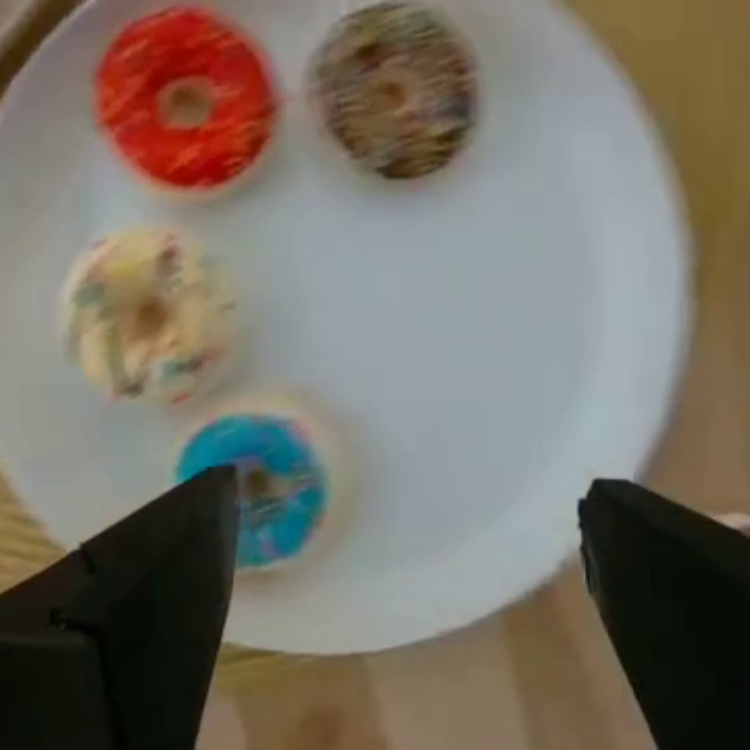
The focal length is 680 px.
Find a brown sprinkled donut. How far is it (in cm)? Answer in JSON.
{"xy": [394, 88], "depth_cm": 18.1}
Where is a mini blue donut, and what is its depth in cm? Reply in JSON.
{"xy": [257, 480], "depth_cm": 18.1}
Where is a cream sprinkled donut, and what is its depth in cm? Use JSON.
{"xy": [146, 313], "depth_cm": 17.4}
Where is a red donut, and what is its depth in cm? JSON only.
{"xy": [184, 94], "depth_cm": 17.2}
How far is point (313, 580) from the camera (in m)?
0.185
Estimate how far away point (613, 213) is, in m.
0.183
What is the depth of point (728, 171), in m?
0.208
